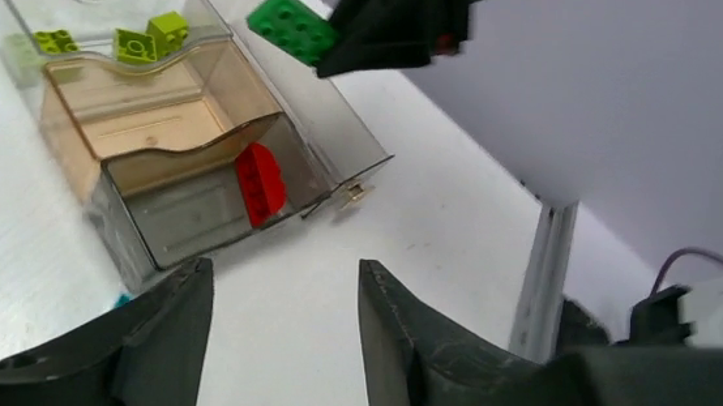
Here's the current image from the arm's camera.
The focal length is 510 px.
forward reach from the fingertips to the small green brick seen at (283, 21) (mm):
212
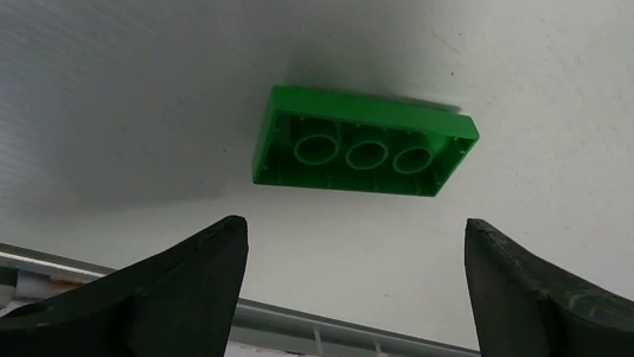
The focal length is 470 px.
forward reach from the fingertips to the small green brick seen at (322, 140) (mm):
14
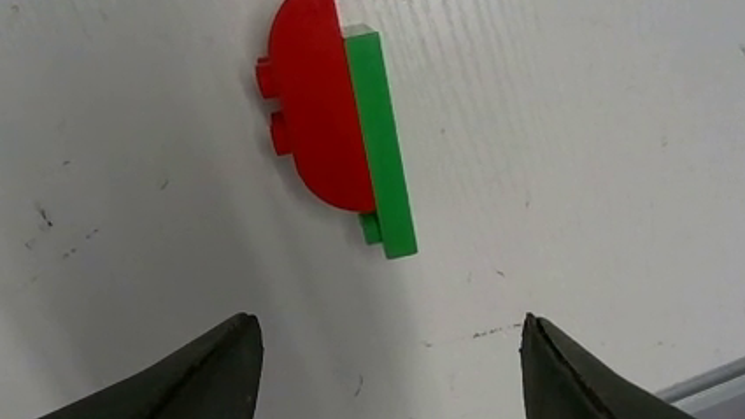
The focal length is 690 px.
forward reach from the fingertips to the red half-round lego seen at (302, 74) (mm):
65
